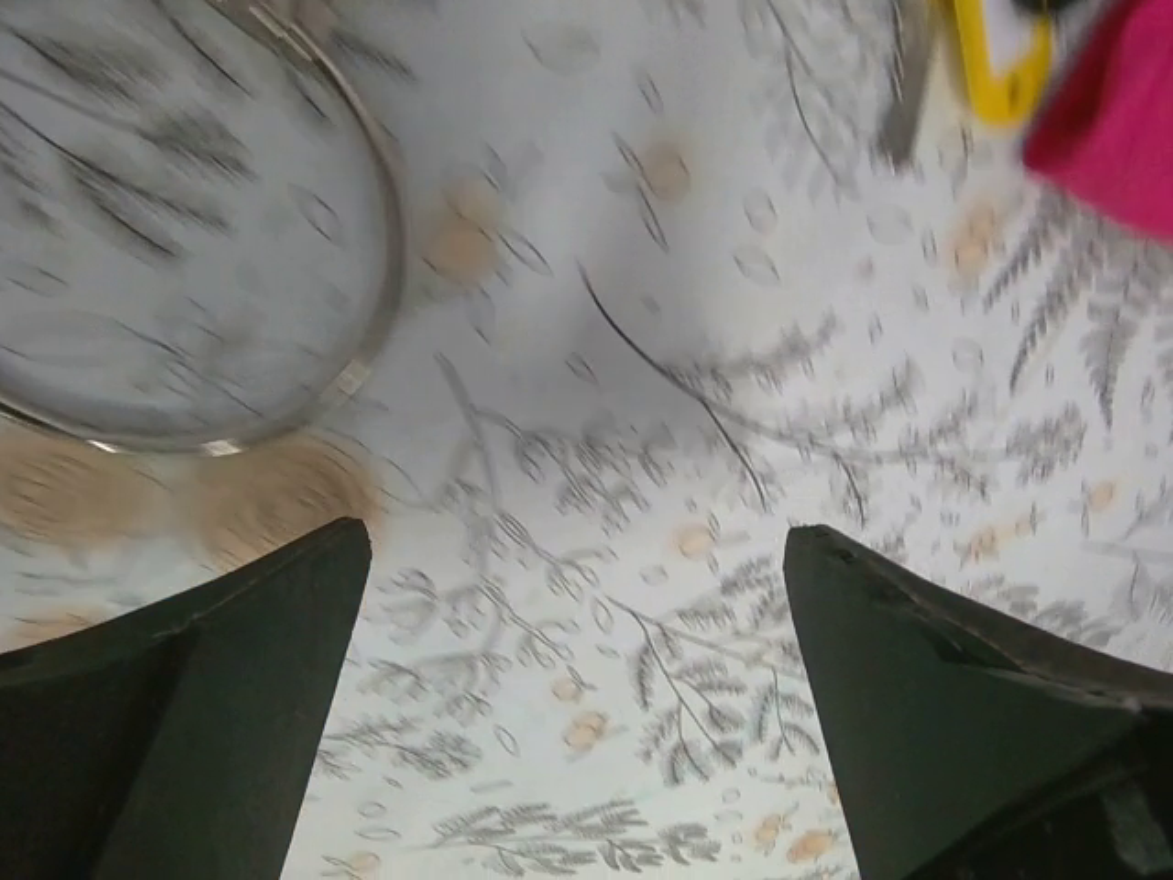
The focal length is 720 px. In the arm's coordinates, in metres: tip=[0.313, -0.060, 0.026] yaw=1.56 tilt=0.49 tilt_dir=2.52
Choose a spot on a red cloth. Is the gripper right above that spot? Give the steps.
Red cloth: pixel (1102, 138)
Spot straight below the gripper: (552, 497)
Offset right in the picture ≈ 0.113 m
Offset up in the picture ≈ 0.075 m
Picture right, in the arm's axes = (cos(yaw), sin(yaw)) = (cos(1.56), sin(1.56)) = (0.011, 1.000)
Picture up, in the arm's axes = (-sin(yaw), cos(yaw)) = (-1.000, 0.011)
Move = offset right × picture right + offset up × picture up = 0.113 × (0.011, 1.000) + 0.075 × (-1.000, 0.011) = (-0.074, 0.114) m
New position = tip + move = (0.313, -0.060) + (-0.074, 0.114) = (0.239, 0.054) m
Length of the move = √((-0.074)² + 0.114²) = 0.136 m
Lined up (within 0.02 m)? 0.136 ≥ 0.02, so no
